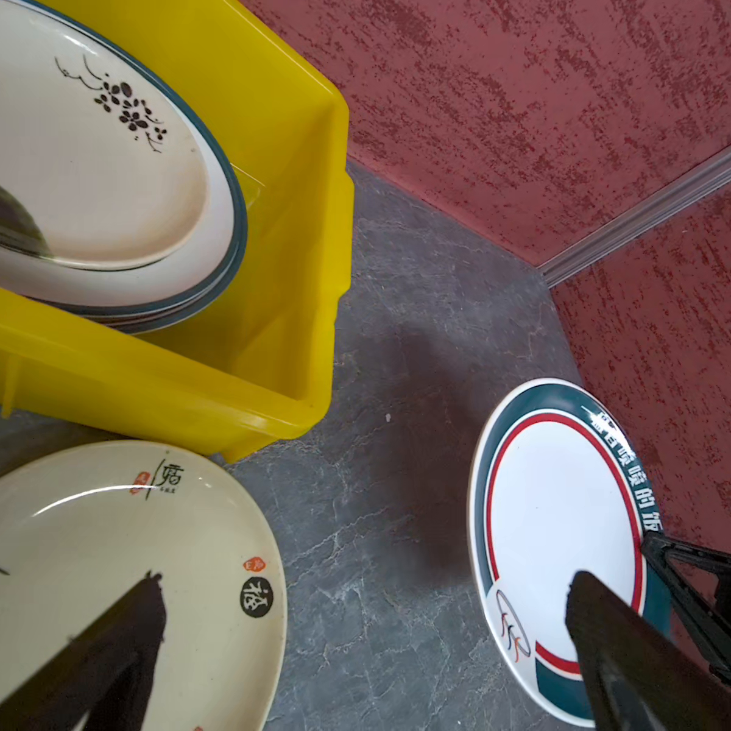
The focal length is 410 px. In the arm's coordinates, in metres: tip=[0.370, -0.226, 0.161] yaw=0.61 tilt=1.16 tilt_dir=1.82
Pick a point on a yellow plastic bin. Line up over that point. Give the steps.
Yellow plastic bin: at (218, 384)
Going straight down, the gripper lands at: (160, 624)
Error right in the picture ≈ -0.025 m, after correcting for the viewing angle (in raw pixels, the point is right of the landing spot)
Error up in the picture ≈ 0.067 m
Picture right, in the arm's axes = (cos(yaw), sin(yaw)) = (cos(0.61), sin(0.61)) = (0.820, 0.573)
Picture up, in the arm's axes = (-sin(yaw), cos(yaw)) = (-0.573, 0.820)
Move = error right × picture right + error up × picture up = -0.025 × (0.820, 0.573) + 0.067 × (-0.573, 0.820) = (-0.059, 0.041) m
Target = tip + move = (0.370, -0.226) + (-0.059, 0.041) = (0.311, -0.185) m
Distance to move = √((-0.059)² + 0.041²) = 0.072 m
Lined up already (within 0.02 m)? 0.072 ≥ 0.02, so no
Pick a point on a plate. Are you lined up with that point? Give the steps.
Plate: at (563, 508)
Going straight down, the gripper lands at: (160, 624)
Error right in the picture ≈ 0.212 m
Error up in the picture ≈ 0.061 m
Picture right, in the arm's axes = (cos(yaw), sin(yaw)) = (cos(0.61), sin(0.61)) = (0.820, 0.573)
Picture up, in the arm's axes = (-sin(yaw), cos(yaw)) = (-0.573, 0.820)
Move = error right × picture right + error up × picture up = 0.212 × (0.820, 0.573) + 0.061 × (-0.573, 0.820) = (0.139, 0.171) m
Target = tip + move = (0.370, -0.226) + (0.139, 0.171) = (0.509, -0.055) m
Distance to move = √(0.139² + 0.171²) = 0.220 m
Lined up (within 0.02 m)? 0.220 ≥ 0.02, so no
